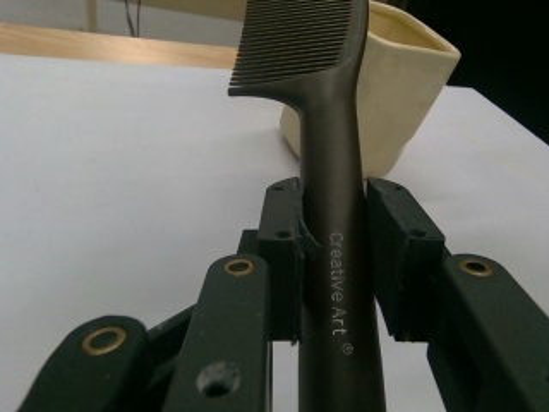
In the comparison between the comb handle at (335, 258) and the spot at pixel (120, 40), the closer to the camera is the comb handle at (335, 258).
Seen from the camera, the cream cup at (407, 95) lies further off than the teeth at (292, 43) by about 10.6 centimeters.
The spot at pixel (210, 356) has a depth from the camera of 5.1 centimeters.
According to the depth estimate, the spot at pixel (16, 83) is 26.9 centimeters from the camera.
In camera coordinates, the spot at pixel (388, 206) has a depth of 8.2 centimeters.
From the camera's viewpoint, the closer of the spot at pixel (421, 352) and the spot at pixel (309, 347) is the spot at pixel (309, 347).
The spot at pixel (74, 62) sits 30.8 centimeters from the camera.
